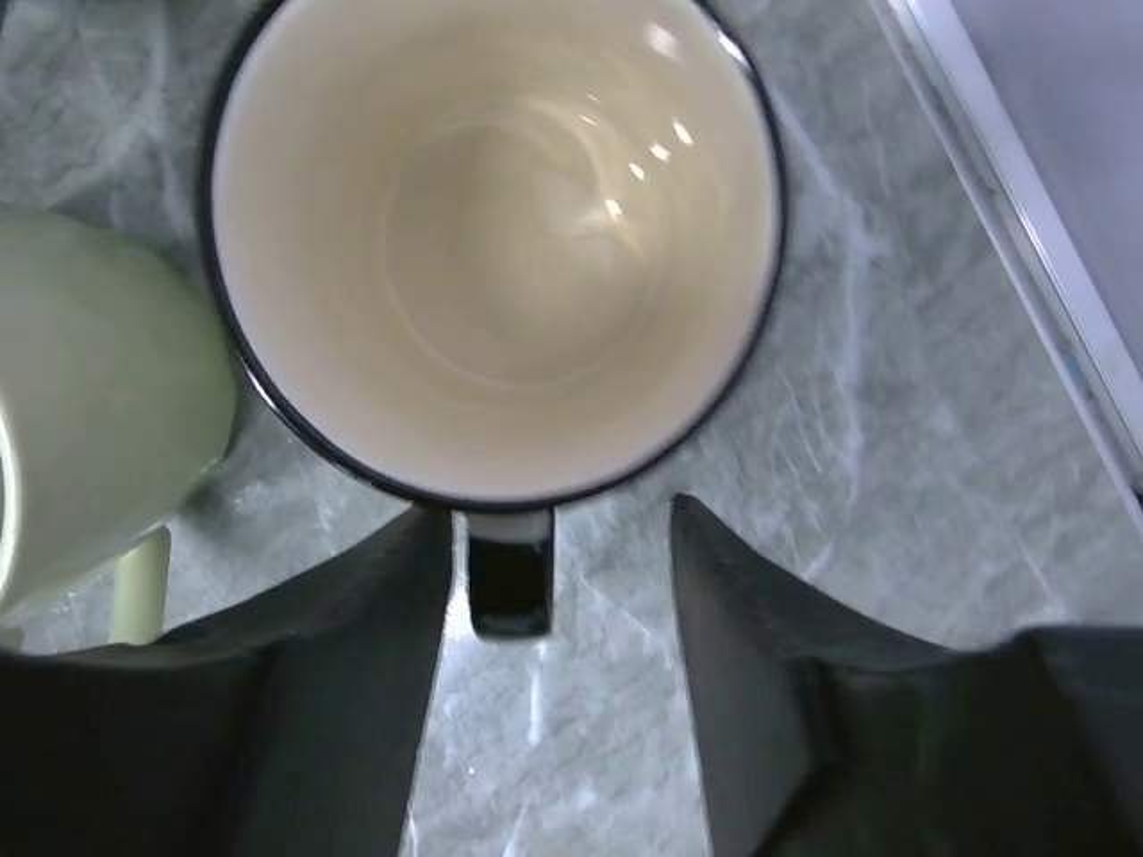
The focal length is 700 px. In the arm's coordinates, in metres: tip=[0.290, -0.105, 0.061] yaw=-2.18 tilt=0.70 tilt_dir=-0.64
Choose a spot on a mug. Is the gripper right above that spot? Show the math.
Mug: at (490, 218)
Spot straight below the gripper: (560, 512)
Gap right in the image ≈ -0.015 m
Gap up in the image ≈ 0.062 m
Image right, in the arm's axes = (cos(yaw), sin(yaw)) = (cos(-2.18), sin(-2.18)) = (-0.572, -0.820)
Image up, in the arm's axes = (-sin(yaw), cos(yaw)) = (0.820, -0.572)
Move = gap right × image right + gap up × image up = -0.015 × (-0.572, -0.820) + 0.062 × (0.820, -0.572) = (0.059, -0.023) m
Target = tip + move = (0.290, -0.105) + (0.059, -0.023) = (0.349, -0.128) m
Length of the move = √(0.059² + (-0.023)²) = 0.063 m
Lined up (within 0.02 m)? 0.063 ≥ 0.02, so no
